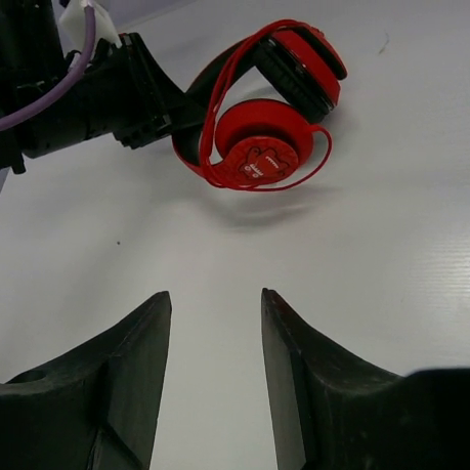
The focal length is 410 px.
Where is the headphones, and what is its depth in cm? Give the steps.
Pixel: (262, 135)
Edges: (241, 190), (276, 21)
Size in pixels = sqrt((276 - 241)^2 + (190 - 21)^2) = 173 px
Actual size ≈ 14.9 cm
Distance = focal length * actual size / size in pixels = 410 * 14.9 / 173 = 35.3 cm
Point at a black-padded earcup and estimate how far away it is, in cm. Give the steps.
Pixel: (299, 96)
Edges: (254, 52), (322, 118)
Size in pixels = sqrt((322 - 254)^2 + (118 - 52)^2) = 95 px
Actual size ≈ 8.2 cm
Distance = focal length * actual size / size in pixels = 410 * 8.2 / 95 = 35.4 cm
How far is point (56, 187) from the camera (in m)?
0.64
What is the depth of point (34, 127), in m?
0.32
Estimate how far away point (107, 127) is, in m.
0.36
